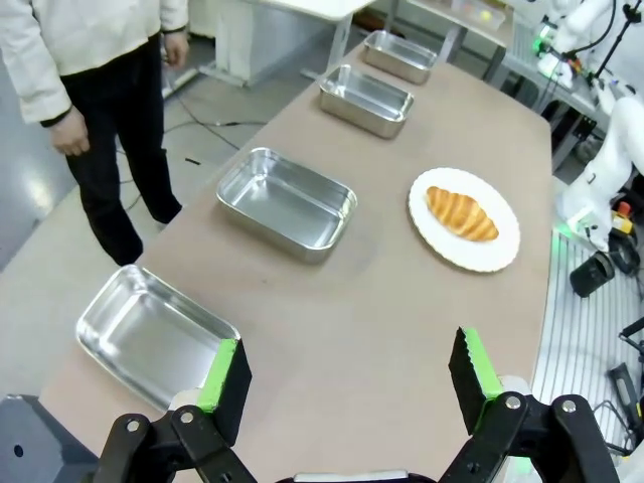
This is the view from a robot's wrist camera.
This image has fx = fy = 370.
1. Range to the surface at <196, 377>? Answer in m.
about 0.407 m
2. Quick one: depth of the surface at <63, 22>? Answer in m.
about 0.474 m
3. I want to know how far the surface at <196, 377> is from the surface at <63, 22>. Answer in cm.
about 68.4 cm
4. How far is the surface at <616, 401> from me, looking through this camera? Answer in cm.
about 61.3 cm
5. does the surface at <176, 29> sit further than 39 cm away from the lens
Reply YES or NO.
YES
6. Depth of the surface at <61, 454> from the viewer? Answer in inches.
about 25.3 in
